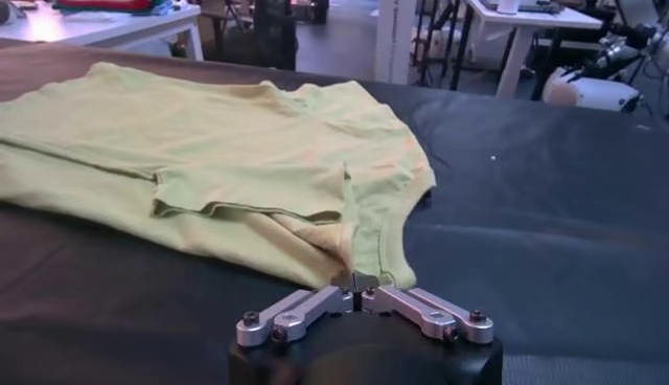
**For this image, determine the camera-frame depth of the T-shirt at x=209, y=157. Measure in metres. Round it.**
The depth is 0.38 metres.

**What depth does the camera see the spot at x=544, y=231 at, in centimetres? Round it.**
It's about 30 centimetres away.

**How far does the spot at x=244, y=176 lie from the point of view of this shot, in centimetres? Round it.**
I'd estimate 33 centimetres.

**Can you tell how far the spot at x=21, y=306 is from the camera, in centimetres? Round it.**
About 23 centimetres.

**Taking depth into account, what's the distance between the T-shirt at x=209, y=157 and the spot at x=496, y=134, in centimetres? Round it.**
That's roughly 36 centimetres.

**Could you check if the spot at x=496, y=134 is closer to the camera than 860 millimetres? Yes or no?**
yes

